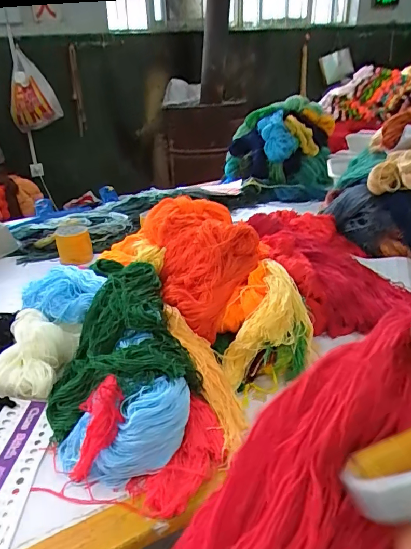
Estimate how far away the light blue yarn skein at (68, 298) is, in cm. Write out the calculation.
Endpoints: (22, 290), (99, 289)
Physical span ≈ 12.7 cm
Span in pixels = √((99 - 22)² + (290 - 289)²) = 77 px
Focal length ≈ 410 px
Distance = focal length × physical span / span in pixels = 410 × 12.7 / 77 = 67.6 cm
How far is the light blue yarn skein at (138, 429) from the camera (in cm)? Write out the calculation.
Endpoints: (56, 463), (190, 399)
Physical span ≈ 16.7 cm
Span in pixels = √((190 - 56)² + (463 - 399)²) = 148 px
Distance = focal length × physical span / span in pixels = 410 × 16.7 / 148 = 46.3 cm
